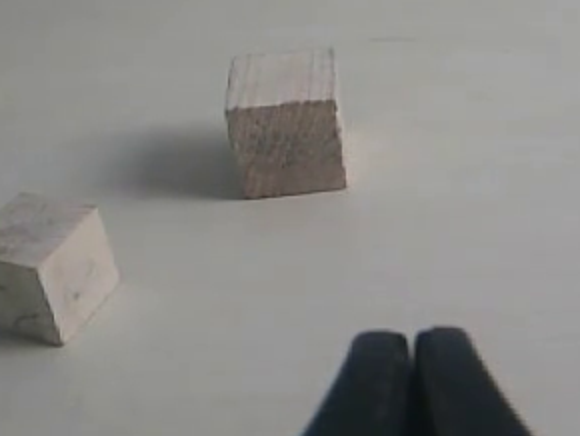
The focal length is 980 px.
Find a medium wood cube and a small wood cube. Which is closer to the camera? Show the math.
Medium wood cube: pixel (287, 121), depth ≈ 43.1 cm
Small wood cube: pixel (39, 265), depth ≈ 36.4 cm
Depths: 36.4 < 43.1
Answer: small wood cube
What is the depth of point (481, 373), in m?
0.104
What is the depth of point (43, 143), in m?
0.512
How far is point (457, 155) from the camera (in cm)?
47.1
